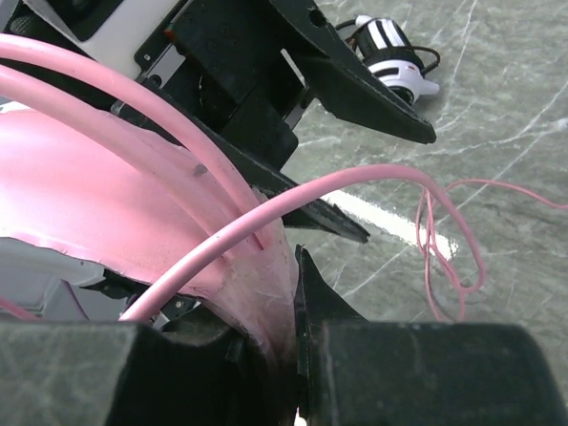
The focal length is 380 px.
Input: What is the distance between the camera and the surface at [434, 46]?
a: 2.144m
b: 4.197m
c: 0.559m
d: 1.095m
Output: c
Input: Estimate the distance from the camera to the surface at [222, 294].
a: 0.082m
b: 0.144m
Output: a
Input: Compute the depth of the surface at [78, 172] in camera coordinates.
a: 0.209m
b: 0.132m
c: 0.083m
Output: c
